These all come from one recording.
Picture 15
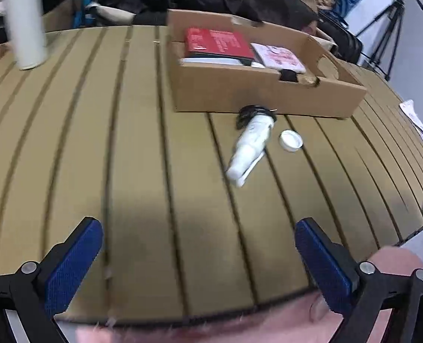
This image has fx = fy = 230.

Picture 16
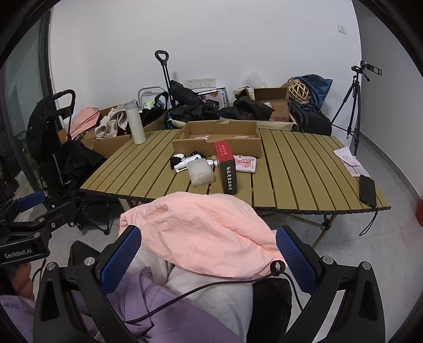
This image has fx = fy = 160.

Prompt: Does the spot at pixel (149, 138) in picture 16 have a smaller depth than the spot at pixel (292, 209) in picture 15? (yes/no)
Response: no

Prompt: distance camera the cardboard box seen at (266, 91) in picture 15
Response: 10.7 in

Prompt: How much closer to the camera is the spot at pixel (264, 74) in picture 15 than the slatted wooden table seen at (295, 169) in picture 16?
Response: 9.2 in

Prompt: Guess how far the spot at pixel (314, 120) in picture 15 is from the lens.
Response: 12.9 in

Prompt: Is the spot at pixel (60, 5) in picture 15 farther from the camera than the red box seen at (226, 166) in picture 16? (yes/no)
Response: yes

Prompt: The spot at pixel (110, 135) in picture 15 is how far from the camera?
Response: 9.1 in

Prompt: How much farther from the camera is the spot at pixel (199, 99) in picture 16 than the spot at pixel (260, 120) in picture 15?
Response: 32.1 in

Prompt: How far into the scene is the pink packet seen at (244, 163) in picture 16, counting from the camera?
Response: 19.6 in

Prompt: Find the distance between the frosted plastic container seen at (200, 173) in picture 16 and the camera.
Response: 17.4 in

